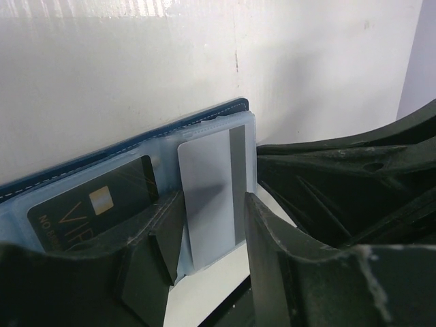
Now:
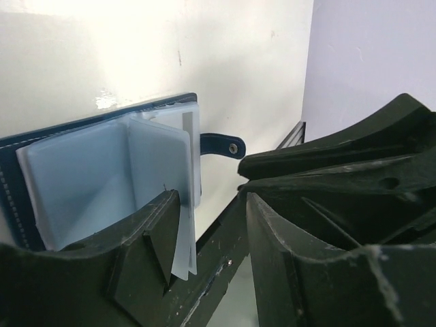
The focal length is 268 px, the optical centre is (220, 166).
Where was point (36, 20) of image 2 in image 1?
[36, 27]
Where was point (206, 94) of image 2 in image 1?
[270, 104]
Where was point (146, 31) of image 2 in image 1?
[190, 31]
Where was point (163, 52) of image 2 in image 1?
[213, 56]
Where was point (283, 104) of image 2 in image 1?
[371, 109]
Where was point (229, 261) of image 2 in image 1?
hidden
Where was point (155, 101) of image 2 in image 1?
[200, 118]
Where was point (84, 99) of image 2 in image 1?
[102, 122]
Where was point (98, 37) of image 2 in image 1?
[123, 42]
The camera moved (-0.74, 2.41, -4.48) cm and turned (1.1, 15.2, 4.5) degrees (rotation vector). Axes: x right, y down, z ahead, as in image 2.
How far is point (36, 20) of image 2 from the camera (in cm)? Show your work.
Same point in image 1: (36, 27)
Lens distortion: small
Corrected for the turn = (36, 27) rotated by (-1.1, -15.2, -4.5) degrees = (-107, 18)
Shift in x = -107 − 36 = -143 px
Pixels from centre = -107 − 220 = -327 px
Depth = (focal length × move right − pixels from centre × move ahead) / shift = (268 × (-0.74) − (-327) × (-4.48)) / (-143) = (-198.32 − 1464.96) / (-143) = -1663.28 / (-143) = 11.6 cm
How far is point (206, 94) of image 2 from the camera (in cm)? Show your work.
Same point in image 1: (270, 104)
Lens distortion: small
Corrected for the turn = (270, 104) rotated by (-1.1, -15.2, -4.5) degrees = (194, 109)
Shift in y = 109 − 94 = 15 px
Pixels from centre = 109 − 166 = -57 px
Depth = (focal length × move down − pixels from centre × move ahead) / shift = (268 × 2.41 − (-57) × (-4.48)) / 15 = (645.88 − 255.36) / 15 = 390.52 / 15 = 26.0 cm
